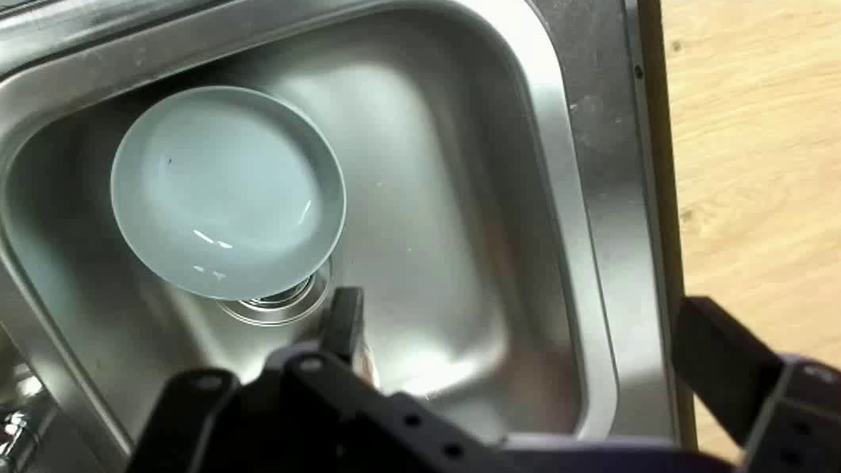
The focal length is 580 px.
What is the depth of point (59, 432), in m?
0.47
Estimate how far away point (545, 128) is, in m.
0.41
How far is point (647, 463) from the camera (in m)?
0.09
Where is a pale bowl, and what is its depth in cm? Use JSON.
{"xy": [227, 194], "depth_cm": 52.6}
